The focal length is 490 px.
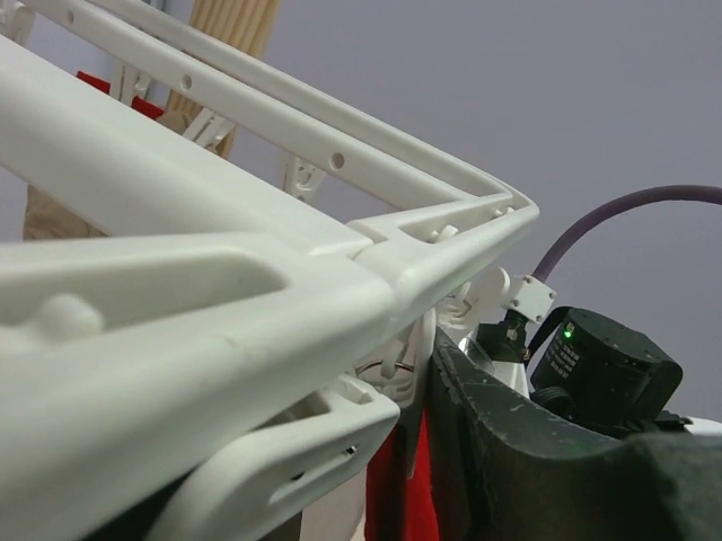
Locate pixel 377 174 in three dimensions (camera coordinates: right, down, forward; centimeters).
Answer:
(0.6, -3.8, 19.3)

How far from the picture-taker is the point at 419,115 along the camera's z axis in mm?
613

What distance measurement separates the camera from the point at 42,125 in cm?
9.6

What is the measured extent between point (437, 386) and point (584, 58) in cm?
57.3

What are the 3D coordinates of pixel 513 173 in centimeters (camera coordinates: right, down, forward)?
(19.1, -12.2, 60.5)

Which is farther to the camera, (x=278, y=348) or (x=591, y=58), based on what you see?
(x=591, y=58)

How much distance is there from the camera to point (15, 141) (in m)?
0.099

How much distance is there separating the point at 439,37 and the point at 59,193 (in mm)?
571

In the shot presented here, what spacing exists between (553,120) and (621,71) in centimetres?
8.7

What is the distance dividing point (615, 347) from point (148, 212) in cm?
24.9

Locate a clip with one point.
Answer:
(258, 471)

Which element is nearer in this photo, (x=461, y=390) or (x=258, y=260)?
(x=258, y=260)

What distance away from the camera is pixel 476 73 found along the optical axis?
582 millimetres

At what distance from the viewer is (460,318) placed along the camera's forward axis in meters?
0.218

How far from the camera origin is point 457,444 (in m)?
0.085

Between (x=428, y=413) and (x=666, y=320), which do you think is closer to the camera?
(x=428, y=413)

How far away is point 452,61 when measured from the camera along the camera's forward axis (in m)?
0.584

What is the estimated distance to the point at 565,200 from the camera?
0.603 metres
